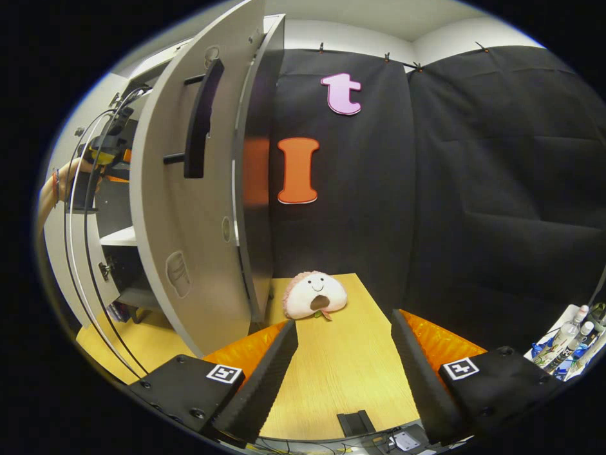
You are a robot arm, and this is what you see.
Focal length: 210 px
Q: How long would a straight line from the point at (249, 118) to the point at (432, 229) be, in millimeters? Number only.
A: 888
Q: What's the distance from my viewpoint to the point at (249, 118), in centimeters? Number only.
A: 36.1
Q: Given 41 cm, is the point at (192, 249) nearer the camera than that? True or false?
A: True.
